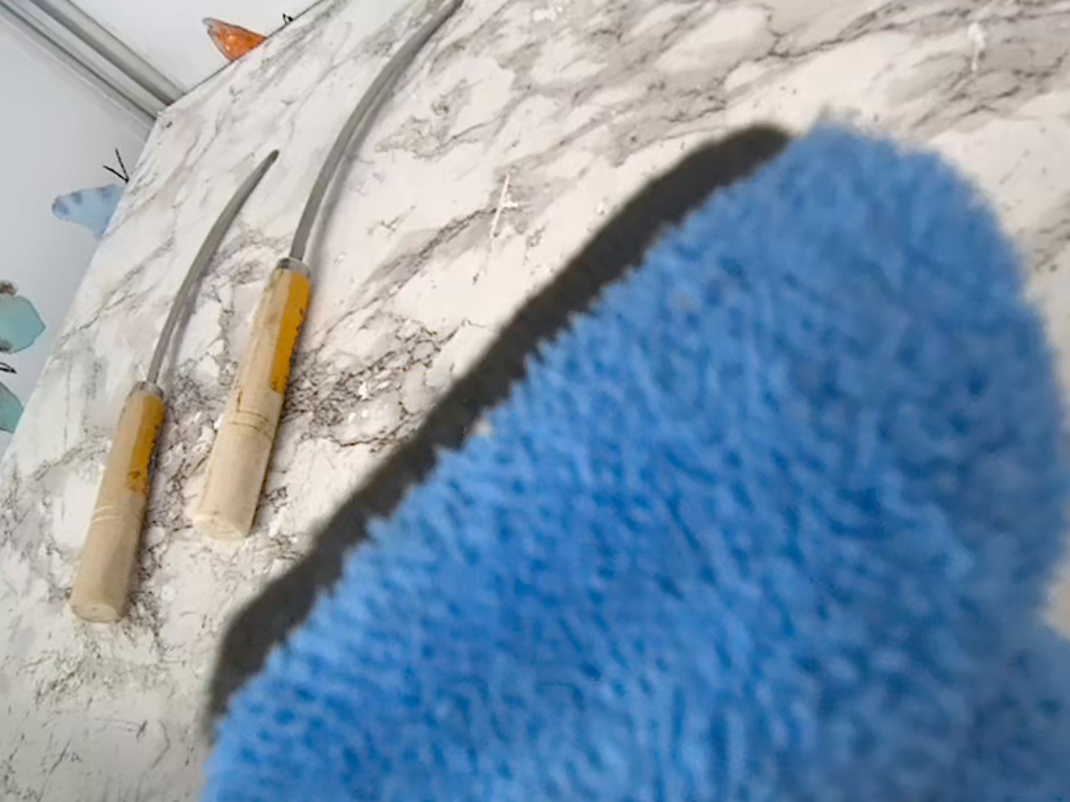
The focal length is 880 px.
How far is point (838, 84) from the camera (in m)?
0.263
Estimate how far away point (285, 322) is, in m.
0.418
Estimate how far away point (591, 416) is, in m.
0.056
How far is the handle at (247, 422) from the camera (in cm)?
40.8
